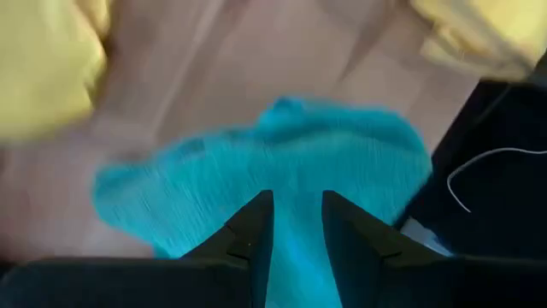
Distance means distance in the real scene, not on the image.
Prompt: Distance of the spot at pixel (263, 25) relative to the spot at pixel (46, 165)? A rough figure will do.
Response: 18 cm.

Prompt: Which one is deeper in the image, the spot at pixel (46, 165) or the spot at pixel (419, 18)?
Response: The spot at pixel (419, 18).

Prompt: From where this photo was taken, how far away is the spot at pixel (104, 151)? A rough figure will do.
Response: 19 cm.

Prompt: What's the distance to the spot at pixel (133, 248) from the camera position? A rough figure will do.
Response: 22 cm.

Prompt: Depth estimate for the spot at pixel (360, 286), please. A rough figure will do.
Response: 7 cm.

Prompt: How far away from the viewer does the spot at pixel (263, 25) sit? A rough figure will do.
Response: 19 cm.

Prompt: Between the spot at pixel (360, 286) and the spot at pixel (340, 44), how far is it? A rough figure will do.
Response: 19 cm.

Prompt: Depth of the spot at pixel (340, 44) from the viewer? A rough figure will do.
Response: 21 cm.

